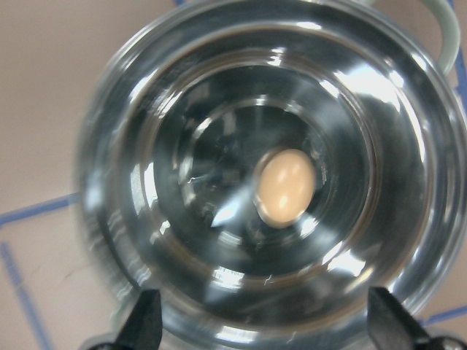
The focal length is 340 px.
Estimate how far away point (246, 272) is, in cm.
28.8
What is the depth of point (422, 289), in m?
0.231
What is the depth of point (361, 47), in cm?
22.9
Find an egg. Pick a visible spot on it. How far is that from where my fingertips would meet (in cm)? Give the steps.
Where the fingertips would meet: at (261, 297), depth ≈ 16.0 cm
Egg: at (278, 192), depth ≈ 29.3 cm
Forward = object depth - fingertip depth = 29.3 - 16.0 = 13.3 cm
Right of the fingertips ≈ 2.4 cm
Down from the fingertips ≈ -4.2 cm
Total distance = sqrt(forward^2 + right^2 + down^2) = sqrt(13.3^2 + 2.4^2 + (-4.2)^2) = 14.2 cm
